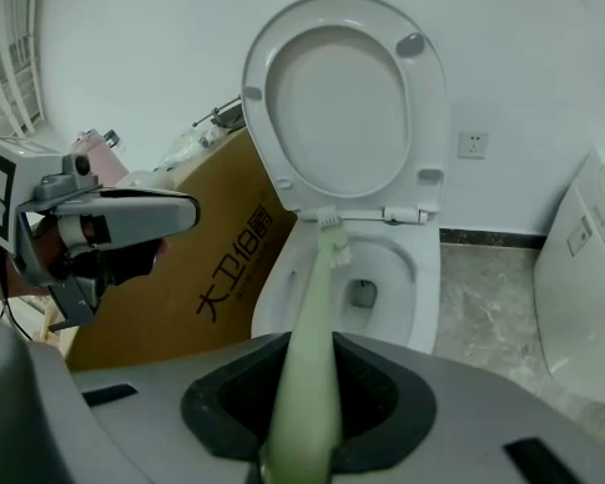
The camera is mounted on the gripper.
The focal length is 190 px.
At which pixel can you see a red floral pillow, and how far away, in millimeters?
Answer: There isn't a red floral pillow in this view.
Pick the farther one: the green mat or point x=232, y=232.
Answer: I'd need a view that shows the green mat, and this one doesn't.
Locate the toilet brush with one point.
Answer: x=309, y=339
